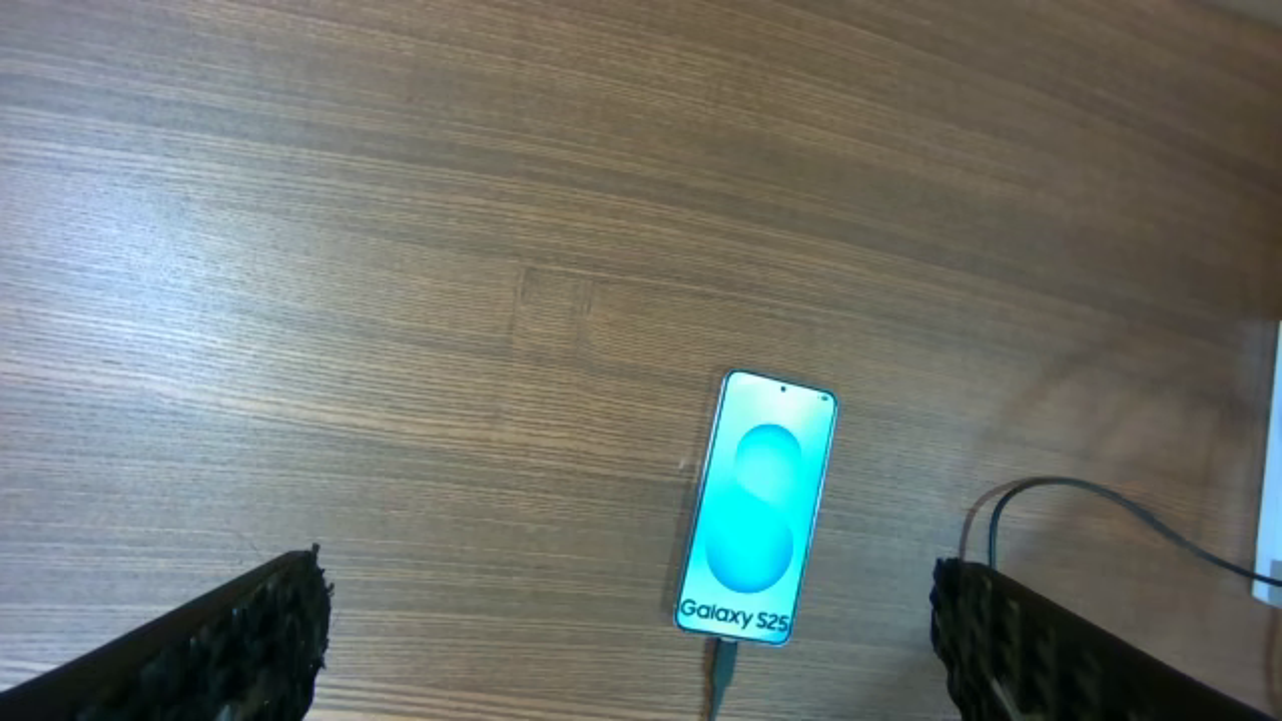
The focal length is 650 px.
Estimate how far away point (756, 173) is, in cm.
38.3
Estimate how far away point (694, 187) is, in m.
0.37
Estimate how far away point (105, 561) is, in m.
0.30
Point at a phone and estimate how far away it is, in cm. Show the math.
Position in the image: (776, 413)
Endpoints: (731, 637), (782, 382)
Size in pixels = sqrt((782 - 731)**2 + (637 - 382)**2) = 260 px
Actual size ~ 14.5 cm
Depth = focal length * actual size / size in pixels = 650 * 14.5 / 260 = 36.2 cm
